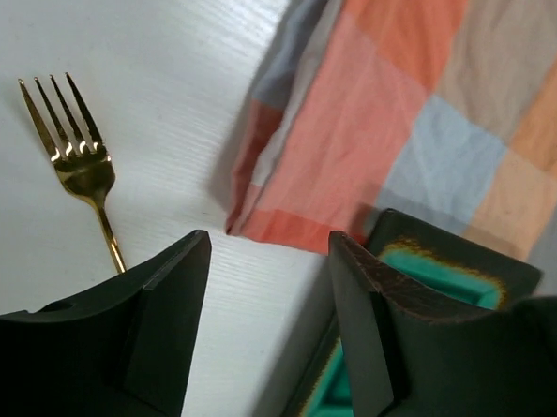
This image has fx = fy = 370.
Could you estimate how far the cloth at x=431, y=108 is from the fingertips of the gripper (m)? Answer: 0.149m
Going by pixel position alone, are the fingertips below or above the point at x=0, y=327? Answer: above
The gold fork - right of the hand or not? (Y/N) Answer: N
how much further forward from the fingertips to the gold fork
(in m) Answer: 0.033m
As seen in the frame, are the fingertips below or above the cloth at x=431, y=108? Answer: below
